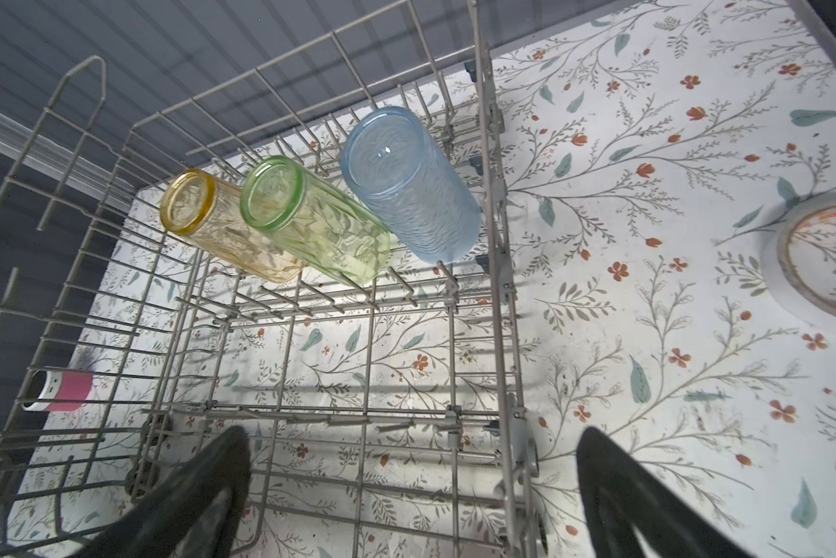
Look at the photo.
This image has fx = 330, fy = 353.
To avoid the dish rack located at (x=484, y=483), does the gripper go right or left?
Left.
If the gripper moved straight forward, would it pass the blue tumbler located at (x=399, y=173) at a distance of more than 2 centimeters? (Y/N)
Y.
